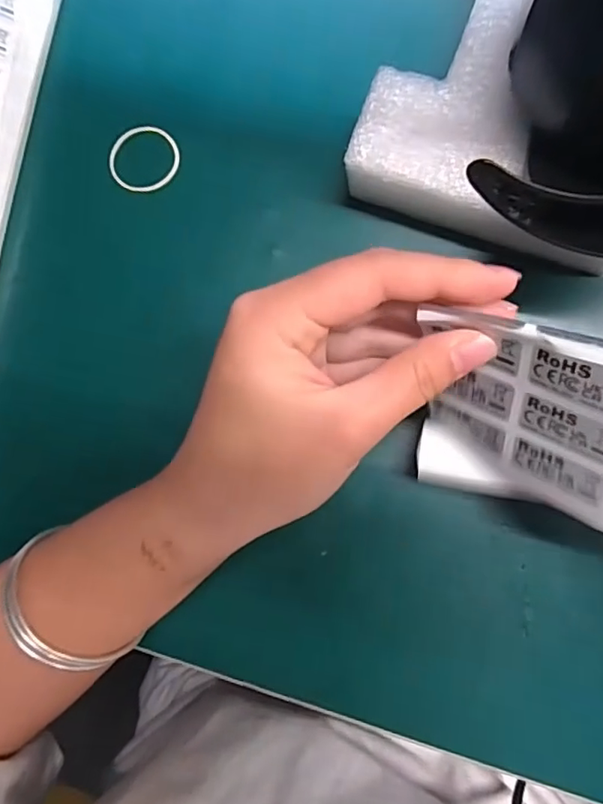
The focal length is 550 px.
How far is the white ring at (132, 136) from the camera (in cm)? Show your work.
Opposite edges: (107, 159), (181, 159)
True size ≈ 3.8 cm
Size in pixels = 181 − 107 = 74 px
Distance = focal length × true size ÷ size in pixels = 550 × 3.8 ÷ 74 = 28.2 cm
